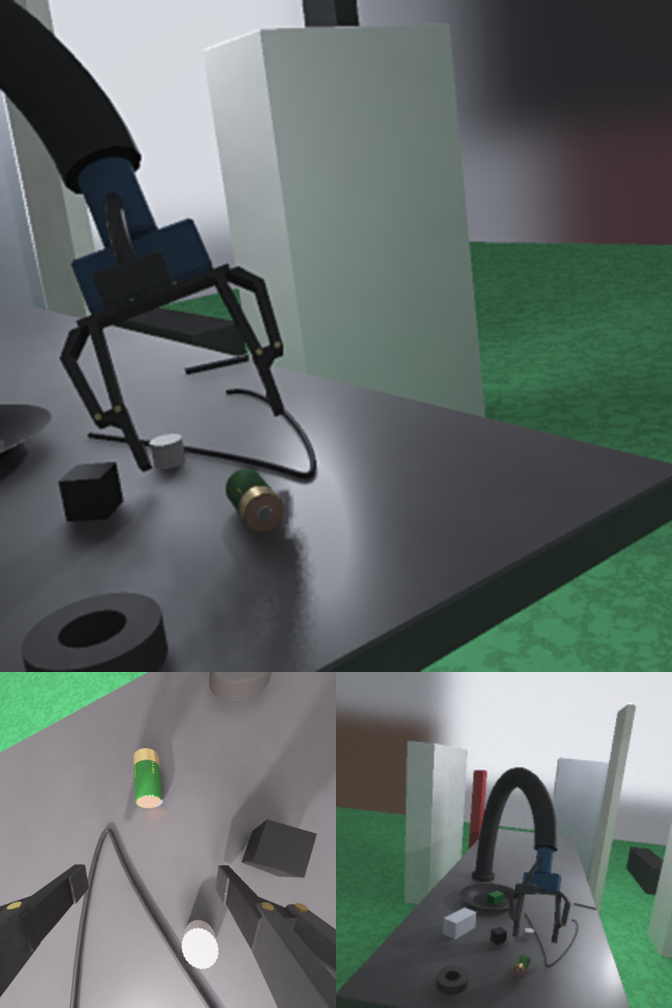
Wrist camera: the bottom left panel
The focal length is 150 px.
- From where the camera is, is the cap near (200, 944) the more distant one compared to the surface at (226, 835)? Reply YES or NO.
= NO
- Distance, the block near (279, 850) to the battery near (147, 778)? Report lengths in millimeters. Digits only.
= 116
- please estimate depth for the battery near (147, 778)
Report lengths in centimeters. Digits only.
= 13.6
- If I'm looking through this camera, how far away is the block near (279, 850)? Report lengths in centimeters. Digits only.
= 9.9
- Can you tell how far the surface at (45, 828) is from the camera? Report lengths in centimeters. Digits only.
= 17.8
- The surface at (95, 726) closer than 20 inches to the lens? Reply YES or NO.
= YES
